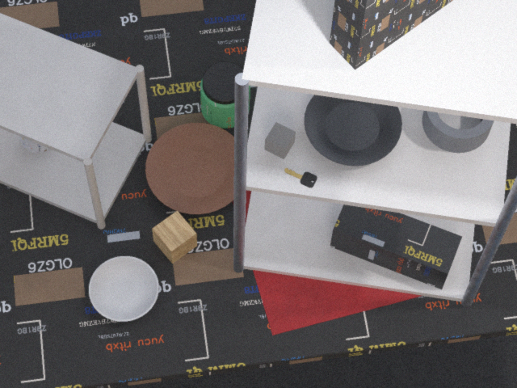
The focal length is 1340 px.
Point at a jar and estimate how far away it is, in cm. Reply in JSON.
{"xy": [220, 94], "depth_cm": 235.5}
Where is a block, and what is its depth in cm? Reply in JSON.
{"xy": [279, 141], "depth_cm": 201.8}
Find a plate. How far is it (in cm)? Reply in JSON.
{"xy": [192, 168], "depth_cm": 239.9}
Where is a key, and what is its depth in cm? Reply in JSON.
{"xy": [304, 178], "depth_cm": 202.7}
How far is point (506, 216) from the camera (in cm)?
195.6
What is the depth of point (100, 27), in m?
2.53
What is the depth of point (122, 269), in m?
2.31
